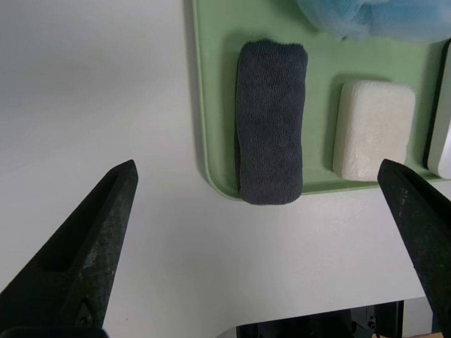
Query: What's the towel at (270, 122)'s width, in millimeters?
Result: About 52 mm.
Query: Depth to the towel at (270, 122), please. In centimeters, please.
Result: About 24 cm.
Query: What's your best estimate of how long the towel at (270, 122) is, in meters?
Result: About 0.12 m.
